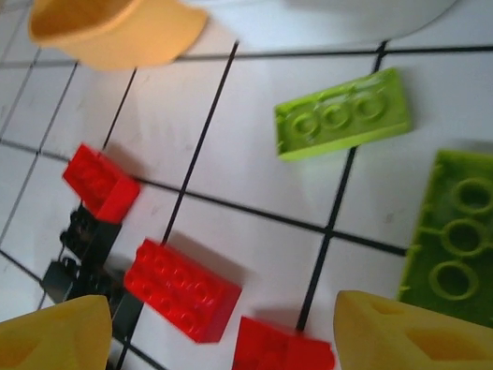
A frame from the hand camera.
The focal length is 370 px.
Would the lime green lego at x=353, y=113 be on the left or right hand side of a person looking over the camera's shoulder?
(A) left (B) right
(B)
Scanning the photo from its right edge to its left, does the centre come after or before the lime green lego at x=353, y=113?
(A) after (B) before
(A)
